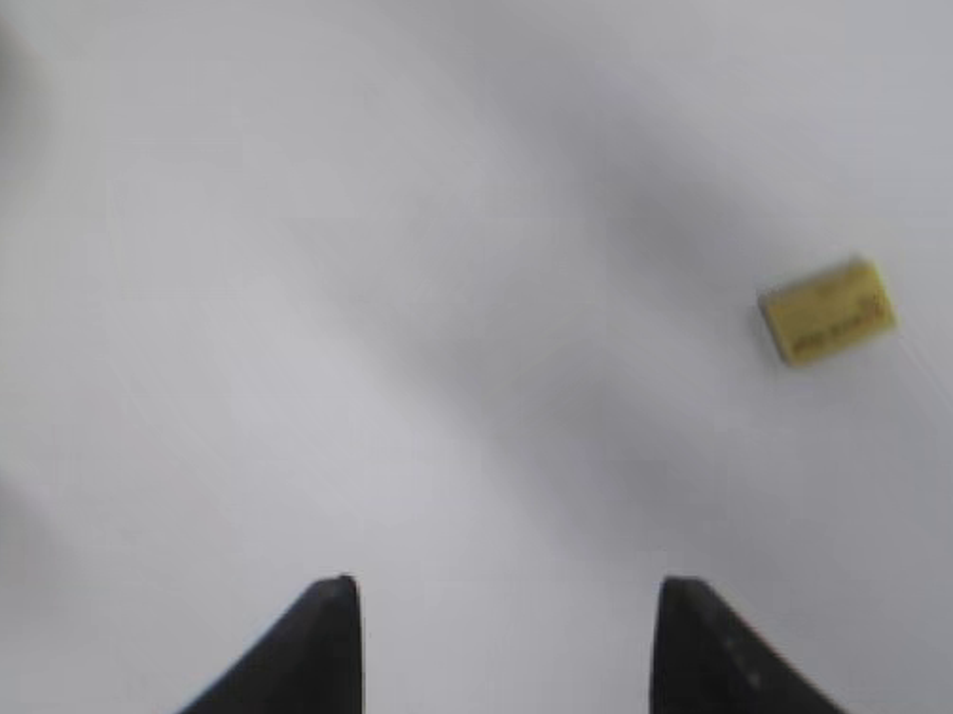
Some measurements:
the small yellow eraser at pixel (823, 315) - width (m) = 0.023
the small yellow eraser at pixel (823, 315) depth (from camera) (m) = 0.268
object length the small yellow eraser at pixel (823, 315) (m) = 0.032
